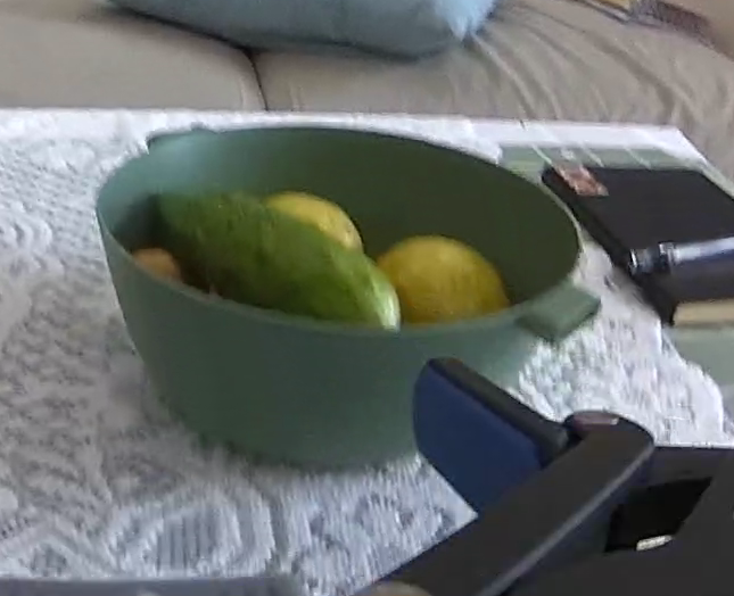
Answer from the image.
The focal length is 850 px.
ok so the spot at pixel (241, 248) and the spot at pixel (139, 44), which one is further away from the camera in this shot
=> The spot at pixel (139, 44).
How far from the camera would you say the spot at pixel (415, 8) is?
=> 31.7 in.
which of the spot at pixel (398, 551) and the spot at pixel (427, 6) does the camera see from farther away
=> The spot at pixel (427, 6).
